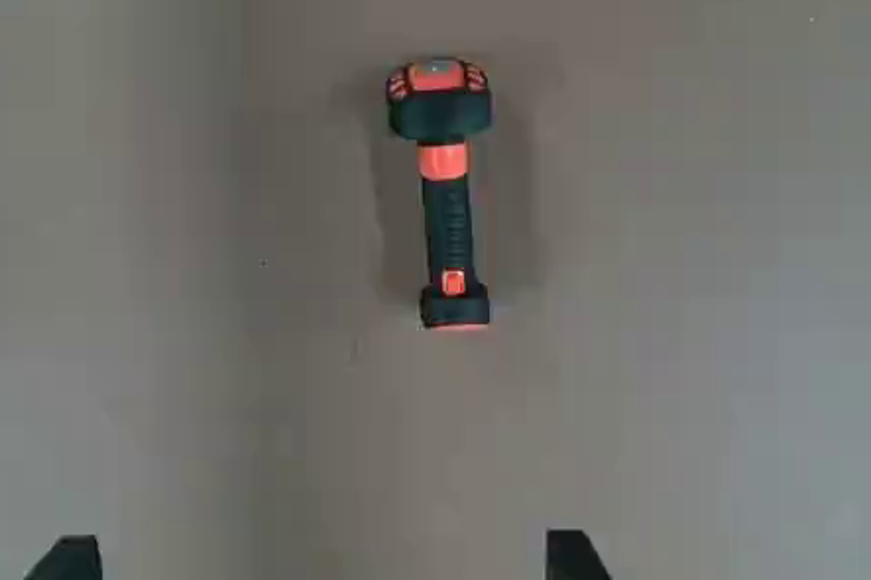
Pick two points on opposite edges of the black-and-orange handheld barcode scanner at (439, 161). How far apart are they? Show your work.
Actual span: about 18.3 cm
Endpoints: (439, 59), (439, 327)
Span in the image = 327 - 59 = 268 px
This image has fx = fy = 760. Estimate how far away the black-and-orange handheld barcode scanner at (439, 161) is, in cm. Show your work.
Depth = focal length * actual span / span in the image = 760 * 18.3 / 268 = 51.9 cm
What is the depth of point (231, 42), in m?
0.57
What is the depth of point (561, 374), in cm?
56.9
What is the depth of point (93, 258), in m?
0.59
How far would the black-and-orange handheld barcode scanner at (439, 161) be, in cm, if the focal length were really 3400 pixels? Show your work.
Depth = focal length * actual span / span in the image = 3400 * 18.3 / 268 = 232.2 cm
